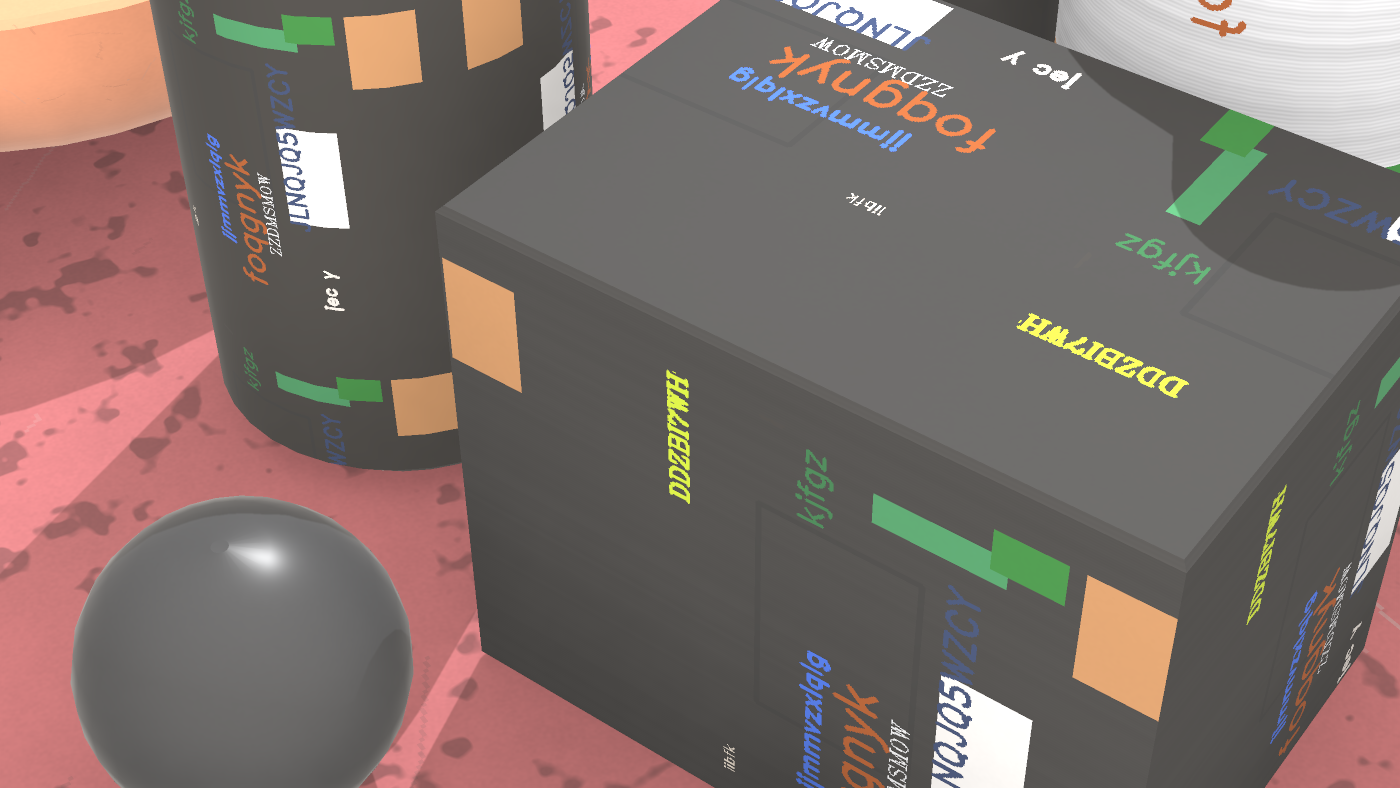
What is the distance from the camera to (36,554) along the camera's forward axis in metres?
0.342

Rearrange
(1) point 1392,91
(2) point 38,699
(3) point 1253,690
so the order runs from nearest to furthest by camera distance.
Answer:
(3) point 1253,690
(1) point 1392,91
(2) point 38,699

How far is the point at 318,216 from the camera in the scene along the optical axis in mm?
315

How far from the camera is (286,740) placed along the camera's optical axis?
279mm

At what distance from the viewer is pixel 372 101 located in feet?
0.991

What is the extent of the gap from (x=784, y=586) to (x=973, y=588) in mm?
29

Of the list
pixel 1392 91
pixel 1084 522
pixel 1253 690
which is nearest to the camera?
pixel 1084 522

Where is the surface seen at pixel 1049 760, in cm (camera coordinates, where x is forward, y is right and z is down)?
(26.0, 3.9, 4.1)

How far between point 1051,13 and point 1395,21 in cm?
6.5

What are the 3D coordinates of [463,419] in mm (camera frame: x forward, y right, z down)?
(296, -30, 3)

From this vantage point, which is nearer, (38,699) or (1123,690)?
(1123,690)

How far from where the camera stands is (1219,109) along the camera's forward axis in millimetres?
287

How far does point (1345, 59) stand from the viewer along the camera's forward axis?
29.4cm

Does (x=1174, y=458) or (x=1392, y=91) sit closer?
(x=1174, y=458)

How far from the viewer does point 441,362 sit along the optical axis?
13.13 inches

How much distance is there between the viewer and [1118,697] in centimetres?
24.7

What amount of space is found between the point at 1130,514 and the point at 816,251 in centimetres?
5.2

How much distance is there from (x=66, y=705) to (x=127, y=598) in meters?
0.046

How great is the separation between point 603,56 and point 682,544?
0.177 metres

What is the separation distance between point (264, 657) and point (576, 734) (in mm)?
54

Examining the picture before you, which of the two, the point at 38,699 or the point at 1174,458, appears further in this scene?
the point at 38,699

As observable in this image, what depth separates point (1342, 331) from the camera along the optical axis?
256 millimetres

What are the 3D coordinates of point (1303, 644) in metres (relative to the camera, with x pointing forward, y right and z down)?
(0.290, 0.075, 0.031)
